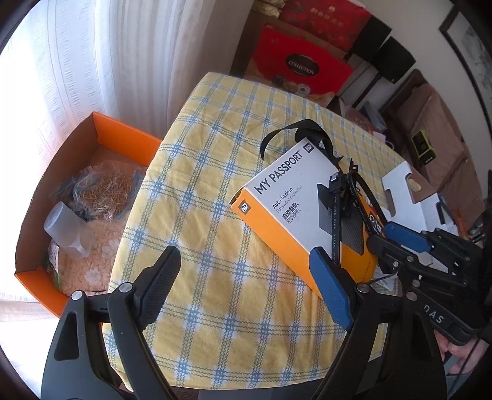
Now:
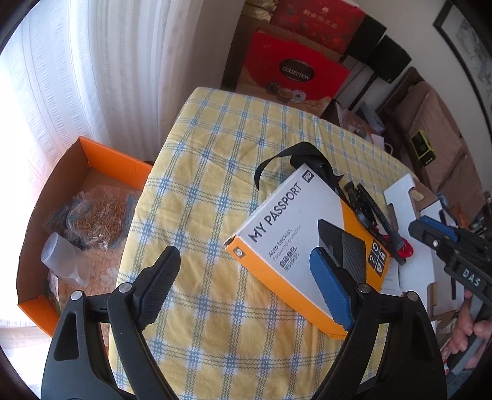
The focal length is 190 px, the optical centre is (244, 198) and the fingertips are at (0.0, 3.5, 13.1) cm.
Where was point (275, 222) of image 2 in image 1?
[278, 180]
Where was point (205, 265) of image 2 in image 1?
[211, 222]
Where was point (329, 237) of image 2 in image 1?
[328, 201]
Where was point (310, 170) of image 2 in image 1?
[310, 143]
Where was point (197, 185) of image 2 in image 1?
[207, 152]
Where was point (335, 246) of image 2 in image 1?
[333, 209]
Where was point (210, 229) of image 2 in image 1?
[217, 190]
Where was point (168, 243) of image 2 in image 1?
[177, 201]
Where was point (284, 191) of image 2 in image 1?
[287, 157]
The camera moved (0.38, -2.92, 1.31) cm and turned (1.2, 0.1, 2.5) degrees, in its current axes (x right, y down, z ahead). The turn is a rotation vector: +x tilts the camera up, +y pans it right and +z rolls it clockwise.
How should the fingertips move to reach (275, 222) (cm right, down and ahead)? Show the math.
Match in image 1: (278, 180)
Lens distortion: small
With the camera's turn undone = (278, 180) rotated by (-1.2, -0.1, -2.5) degrees = (277, 183)
Disparity in y = 183 - 222 = -39 px
Pixels from centre = 183 - 198 = -15 px
Depth = (focal length * move down - pixels from centre * move ahead) / disparity = (190 * (-2.92) - (-15) * 1.31) / (-39) = (-554.8 - (-19.65)) / (-39) = -535.15 / (-39) = 13.7 cm
Right of the camera = (x - centre x) * depth / focal length = (275 - 244) * 13.7 / 190 = 2.2 cm
Down from the camera = (y - centre y) * depth / focal length = (222 - 198) * 13.7 / 190 = 1.7 cm
Offset = (right, down, depth) - fingertips = (2.2, 1.7, 13.7) - (0.0, 3.5, 13.1) = (2.2, -1.8, 0.6) cm
Between the fingers? maybe
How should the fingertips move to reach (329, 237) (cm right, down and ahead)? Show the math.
Match in image 1: (328, 201)
Lens distortion: too large to triangulate
Depth by eye ≈ 13.9 cm
Right of the camera ≈ 6.8 cm
Down from the camera ≈ 3.1 cm
Offset = (right, down, depth) - fingertips = (6.8, 3.1, 13.9) - (0.0, 3.5, 13.1) = (6.8, -0.4, 0.8) cm
Between the fingers? no
